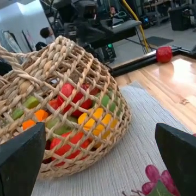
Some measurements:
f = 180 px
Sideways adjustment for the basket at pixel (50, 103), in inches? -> 2.5 in left.
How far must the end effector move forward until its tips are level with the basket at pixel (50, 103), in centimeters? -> Roughly 14.3 cm.
